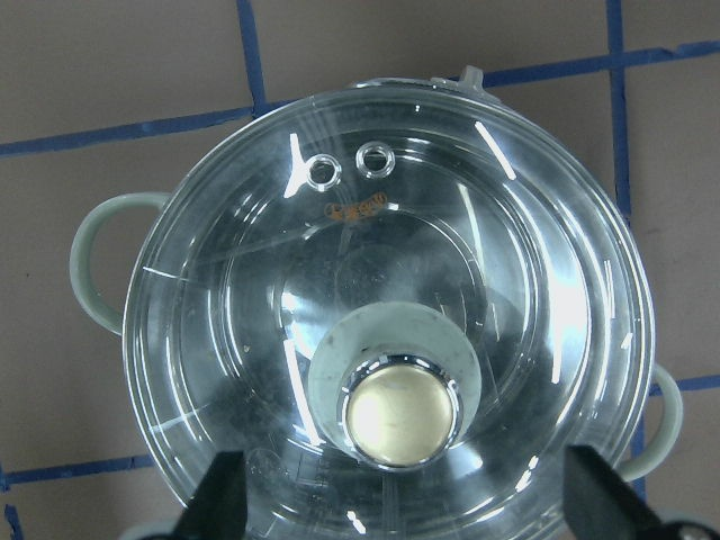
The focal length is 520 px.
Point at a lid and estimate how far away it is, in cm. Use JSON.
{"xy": [480, 303], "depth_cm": 30.3}
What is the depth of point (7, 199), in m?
0.358
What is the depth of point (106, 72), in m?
0.345
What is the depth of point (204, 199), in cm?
23.5
